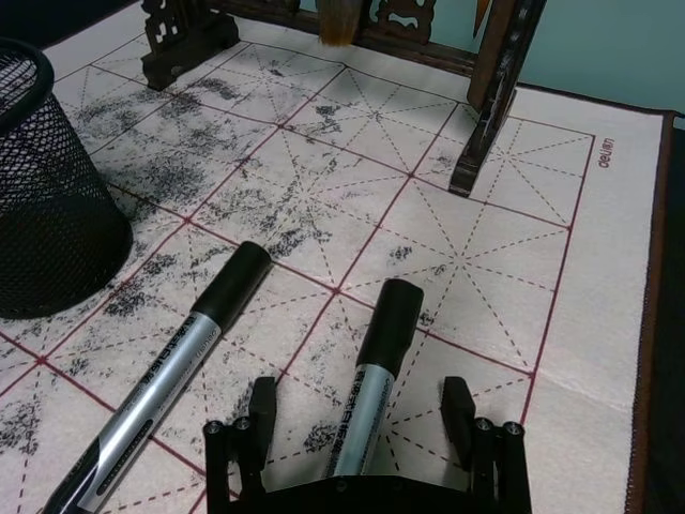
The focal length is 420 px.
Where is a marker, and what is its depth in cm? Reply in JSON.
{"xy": [84, 489], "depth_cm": 14.9}
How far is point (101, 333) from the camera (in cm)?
20.3
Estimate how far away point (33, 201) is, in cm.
17.2
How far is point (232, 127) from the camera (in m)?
0.305
